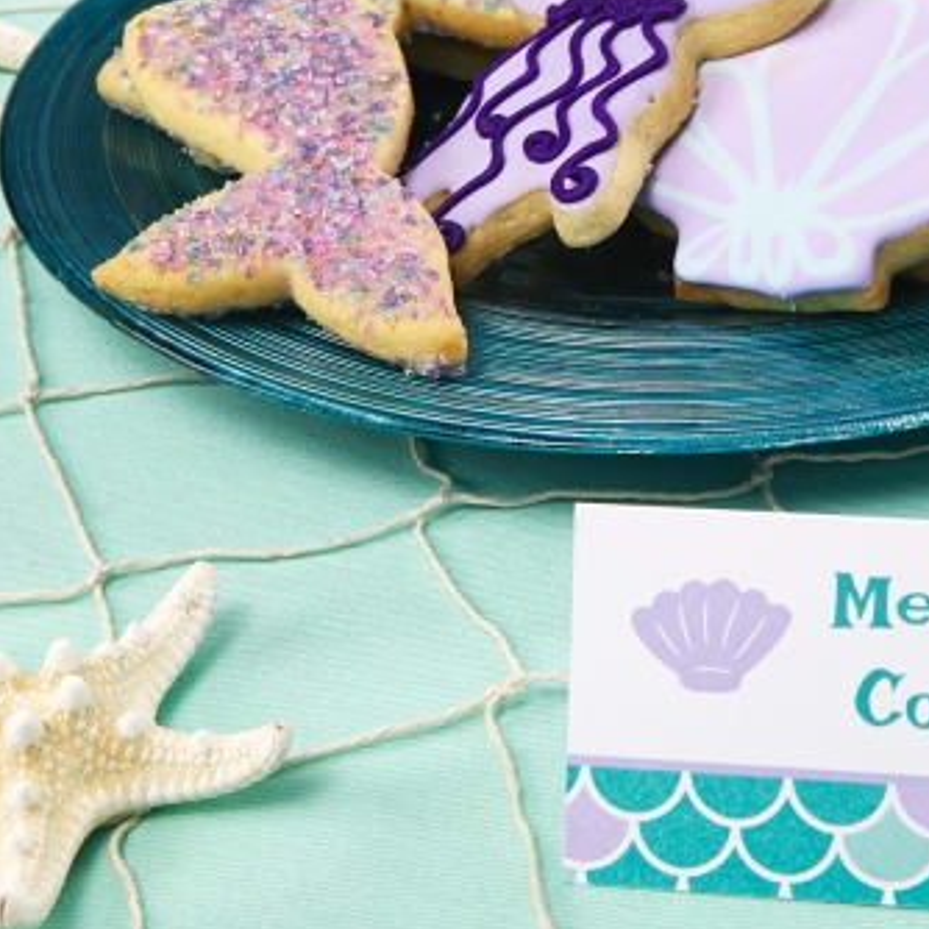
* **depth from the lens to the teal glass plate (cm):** 52
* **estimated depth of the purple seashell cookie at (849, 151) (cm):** 54
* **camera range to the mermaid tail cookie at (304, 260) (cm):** 53
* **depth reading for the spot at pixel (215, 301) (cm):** 53
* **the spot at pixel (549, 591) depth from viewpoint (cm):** 52
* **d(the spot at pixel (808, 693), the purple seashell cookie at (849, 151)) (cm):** 12
